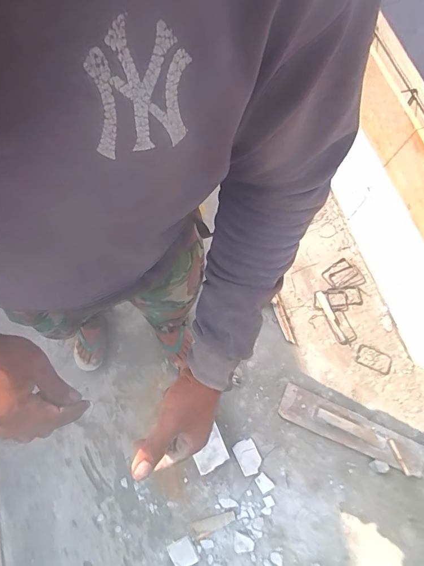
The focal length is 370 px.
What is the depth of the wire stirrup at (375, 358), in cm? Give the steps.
Opposite edges: (356, 351), (391, 368)
Actual size ≈ 14.5 cm
Apparent size = √((391 − 356)² + (368 − 351)²) = 39 px
Depth = focal length × actual size / apparent size = 370 × 14.5 / 39 = 137.6 cm
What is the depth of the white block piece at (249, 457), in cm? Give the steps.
Opposite edges: (240, 440), (256, 474)
Actual size ≈ 12.9 cm
Apparent size = √((256 − 240)² + (474 − 440)²) = 38 px
Depth = focal length × actual size / apparent size = 370 × 12.9 / 38 = 125.6 cm
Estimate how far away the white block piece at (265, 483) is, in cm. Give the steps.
Opposite edges: (257, 475), (270, 492)
Actual size ≈ 7.0 cm
Apparent size = √((270 − 257)² + (492 − 475)²) = 21 px
Depth = focal length × actual size / apparent size = 370 × 7.0 / 21 = 123.3 cm
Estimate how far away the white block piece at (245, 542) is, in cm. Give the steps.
Opposite edges: (237, 531), (237, 553)
Actual size ≈ 7.2 cm
Apparent size = 553 − 531 = 22 px
Depth = focal length × actual size / apparent size = 370 × 7.2 / 22 = 121.1 cm
